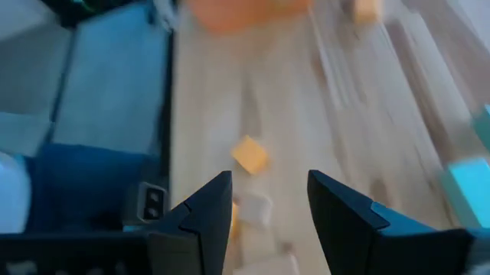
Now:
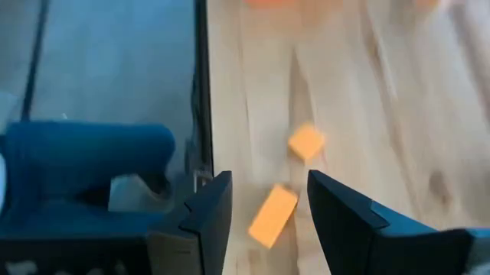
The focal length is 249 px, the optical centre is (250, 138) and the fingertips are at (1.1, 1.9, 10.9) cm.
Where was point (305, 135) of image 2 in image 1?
[247, 147]
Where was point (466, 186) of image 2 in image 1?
[405, 191]
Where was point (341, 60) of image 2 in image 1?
[289, 78]
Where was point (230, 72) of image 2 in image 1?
[192, 97]
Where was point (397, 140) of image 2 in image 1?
[340, 150]
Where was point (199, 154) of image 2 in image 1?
[158, 169]
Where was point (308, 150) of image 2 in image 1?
[252, 163]
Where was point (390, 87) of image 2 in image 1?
[333, 99]
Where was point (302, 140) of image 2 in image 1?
[244, 152]
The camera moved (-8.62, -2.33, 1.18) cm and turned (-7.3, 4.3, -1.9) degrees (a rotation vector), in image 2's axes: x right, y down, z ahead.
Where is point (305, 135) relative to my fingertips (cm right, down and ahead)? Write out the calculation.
Same point in image 1: (247, 147)
Lens distortion: small
With the camera's turn undone = (247, 147) rotated by (7.3, -4.3, 1.9) degrees = (228, 115)
Disparity in x = 228 - 305 = -77 px
Pixels from centre = 228 - 250 = -22 px
Depth = (focal length * move right - pixels from centre * move ahead) / disparity = (249 * (-8.62) - (-22) * 1.18) / (-77) = (-2146.38 - (-25.96)) / (-77) = -2120.42 / (-77) = 27.5 cm
Right of the camera = (x - centre x) * depth / focal length = (305 - 250) * 27.5 / 249 = 6.1 cm
Down from the camera = (y - centre y) * depth / focal length = (135 - 138) * 27.5 / 249 = -0.3 cm
Offset = (right, down, depth) - fingertips = (6.1, -0.3, 27.5) - (1.1, 1.9, 10.9) = (5.0, -2.2, 16.6) cm
If I closed now, would that point be between the fingertips? no
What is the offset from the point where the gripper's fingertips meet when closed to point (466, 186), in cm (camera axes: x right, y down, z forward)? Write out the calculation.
Same point in image 1: (405, 191)
Lens distortion: small
With the camera's turn undone = (405, 191) rotated by (7.3, -4.3, 1.9) degrees = (376, 162)
Disparity in x = 376 - 466 = -90 px
Pixels from centre = 376 - 250 = 126 px
Depth = (focal length * move right - pixels from centre * move ahead) / disparity = (249 * (-8.62) - 126 * 1.18) / (-90) = (-2146.38 - 148.68) / (-90) = -2295.06 / (-90) = 25.5 cm
Right of the camera ≈ 22.5 cm
Down from the camera ≈ 5.1 cm
Offset = (right, down, depth) - fingertips = (22.5, 5.1, 25.5) - (1.1, 1.9, 10.9) = (21.4, 3.2, 14.6) cm
If I closed now, would that point be between the fingertips? no
